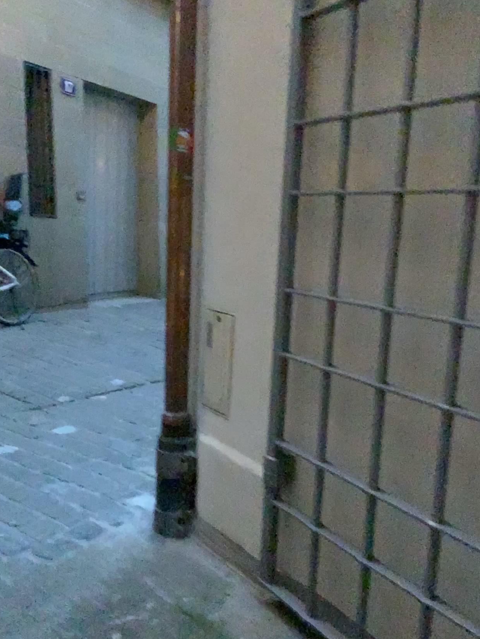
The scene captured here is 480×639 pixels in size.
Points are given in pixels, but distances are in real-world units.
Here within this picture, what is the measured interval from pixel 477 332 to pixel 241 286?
0.72 m

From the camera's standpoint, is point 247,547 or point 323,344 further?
point 247,547

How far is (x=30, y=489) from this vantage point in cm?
218

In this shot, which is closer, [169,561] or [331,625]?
[331,625]

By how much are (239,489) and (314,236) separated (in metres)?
0.75

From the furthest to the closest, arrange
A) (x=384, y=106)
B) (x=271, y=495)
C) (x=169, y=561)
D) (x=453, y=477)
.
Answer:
(x=169, y=561) > (x=271, y=495) > (x=384, y=106) > (x=453, y=477)

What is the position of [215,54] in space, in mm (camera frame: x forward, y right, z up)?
(1715, -67, 733)

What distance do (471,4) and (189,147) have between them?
2.81 ft

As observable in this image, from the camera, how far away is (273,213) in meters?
1.54

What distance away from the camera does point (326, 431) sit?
1420 mm

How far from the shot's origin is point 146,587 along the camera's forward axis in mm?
1616

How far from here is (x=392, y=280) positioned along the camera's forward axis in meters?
1.22

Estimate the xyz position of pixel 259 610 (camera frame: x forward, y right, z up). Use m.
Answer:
(1.54, 0.05, -0.73)

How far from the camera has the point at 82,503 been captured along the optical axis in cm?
207

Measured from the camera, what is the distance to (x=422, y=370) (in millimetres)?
1179

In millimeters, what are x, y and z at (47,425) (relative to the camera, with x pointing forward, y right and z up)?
(2951, -917, -505)

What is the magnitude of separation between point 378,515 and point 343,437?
0.59 feet

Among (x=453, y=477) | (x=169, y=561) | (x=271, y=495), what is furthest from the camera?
(x=169, y=561)

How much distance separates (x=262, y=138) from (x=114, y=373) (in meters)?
2.80

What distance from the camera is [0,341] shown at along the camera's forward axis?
15.6ft

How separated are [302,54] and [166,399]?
1.01 metres

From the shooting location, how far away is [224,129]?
1710mm
